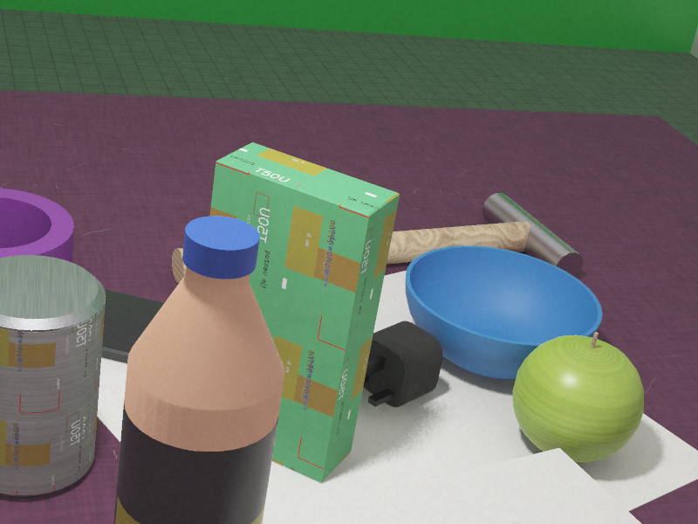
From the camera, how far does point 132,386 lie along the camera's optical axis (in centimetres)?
50.2

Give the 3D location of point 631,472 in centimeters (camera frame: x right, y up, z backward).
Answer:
(17.4, -12.9, -74.9)

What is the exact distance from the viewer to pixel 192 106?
3.887ft

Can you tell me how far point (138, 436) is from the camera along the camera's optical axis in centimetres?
50.6

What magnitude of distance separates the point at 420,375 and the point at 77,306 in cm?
24.2

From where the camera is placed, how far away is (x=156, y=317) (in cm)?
50.4

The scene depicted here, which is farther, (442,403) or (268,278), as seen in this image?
(442,403)

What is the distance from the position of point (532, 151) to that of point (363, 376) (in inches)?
22.86

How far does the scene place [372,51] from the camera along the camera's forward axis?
3.873 meters

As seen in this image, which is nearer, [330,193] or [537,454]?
[330,193]

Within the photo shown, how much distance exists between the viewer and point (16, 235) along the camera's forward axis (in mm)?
854

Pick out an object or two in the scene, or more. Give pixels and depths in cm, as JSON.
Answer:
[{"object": "bowl", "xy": [496, 306], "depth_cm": 88.5}, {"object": "bottle", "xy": [202, 392], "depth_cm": 48.8}]

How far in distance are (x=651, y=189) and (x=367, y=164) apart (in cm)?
28.1

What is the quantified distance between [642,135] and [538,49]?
2.953 metres

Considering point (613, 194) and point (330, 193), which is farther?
point (613, 194)

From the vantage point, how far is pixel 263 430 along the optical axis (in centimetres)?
51.0

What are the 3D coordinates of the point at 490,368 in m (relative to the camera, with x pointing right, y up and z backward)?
(0.092, -0.069, -0.787)

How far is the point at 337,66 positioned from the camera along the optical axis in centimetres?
367.9
